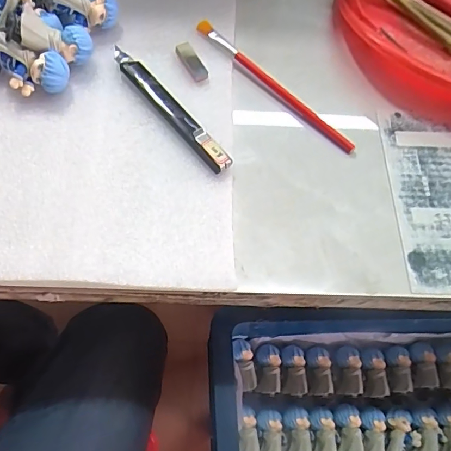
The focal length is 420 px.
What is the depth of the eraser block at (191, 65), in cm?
34.3
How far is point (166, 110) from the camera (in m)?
0.316
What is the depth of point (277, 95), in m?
0.337
